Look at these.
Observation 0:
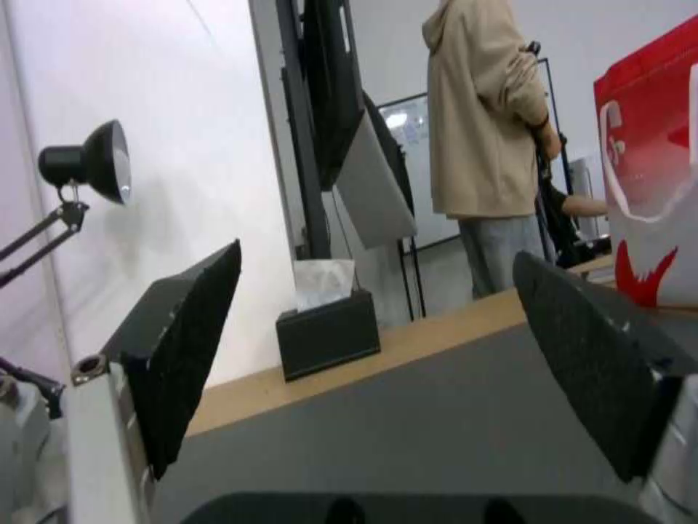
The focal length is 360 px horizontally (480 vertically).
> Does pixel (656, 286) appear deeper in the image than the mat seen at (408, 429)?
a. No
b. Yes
b.
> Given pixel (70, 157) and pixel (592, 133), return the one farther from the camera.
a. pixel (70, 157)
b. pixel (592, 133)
b.
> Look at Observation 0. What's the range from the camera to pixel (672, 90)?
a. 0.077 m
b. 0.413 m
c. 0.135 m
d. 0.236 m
b.
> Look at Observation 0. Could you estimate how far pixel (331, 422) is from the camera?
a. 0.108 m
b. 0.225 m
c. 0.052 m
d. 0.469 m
d.
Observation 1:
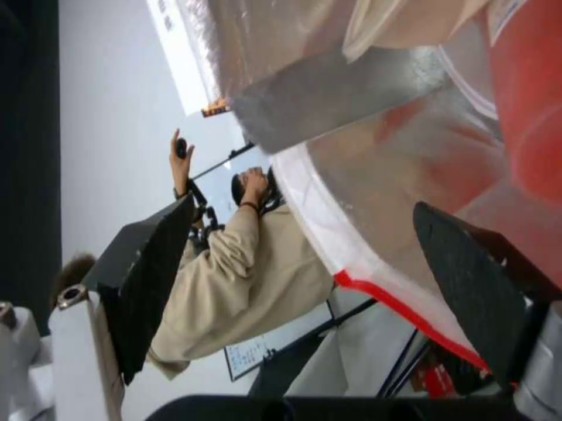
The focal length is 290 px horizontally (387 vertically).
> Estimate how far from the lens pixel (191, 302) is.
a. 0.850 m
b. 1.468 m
a.
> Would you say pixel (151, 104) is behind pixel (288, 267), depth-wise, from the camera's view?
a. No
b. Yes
b.
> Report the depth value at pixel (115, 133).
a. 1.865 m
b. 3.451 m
b.
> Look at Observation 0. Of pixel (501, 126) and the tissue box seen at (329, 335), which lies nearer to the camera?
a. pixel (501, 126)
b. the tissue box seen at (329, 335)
b.
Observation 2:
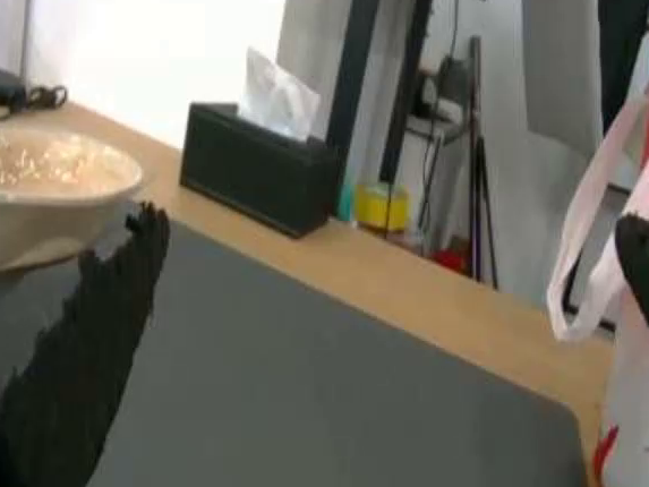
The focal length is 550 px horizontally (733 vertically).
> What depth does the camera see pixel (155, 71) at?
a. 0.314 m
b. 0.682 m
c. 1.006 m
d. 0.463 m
c.
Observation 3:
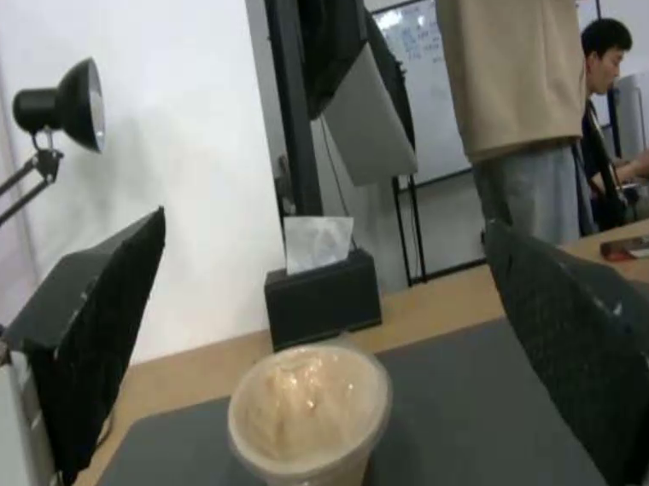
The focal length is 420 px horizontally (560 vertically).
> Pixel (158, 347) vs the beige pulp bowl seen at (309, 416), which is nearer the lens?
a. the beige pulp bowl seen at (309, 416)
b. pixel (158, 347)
a.
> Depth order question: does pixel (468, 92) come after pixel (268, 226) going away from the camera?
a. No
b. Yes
b.
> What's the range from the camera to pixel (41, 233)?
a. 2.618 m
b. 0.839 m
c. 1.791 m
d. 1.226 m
b.
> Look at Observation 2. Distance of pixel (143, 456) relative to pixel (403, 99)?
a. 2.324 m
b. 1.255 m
b.
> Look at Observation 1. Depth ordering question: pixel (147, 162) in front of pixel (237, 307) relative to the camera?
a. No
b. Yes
a.
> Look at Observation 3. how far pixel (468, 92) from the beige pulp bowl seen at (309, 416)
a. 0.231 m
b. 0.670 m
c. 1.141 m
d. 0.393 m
c.
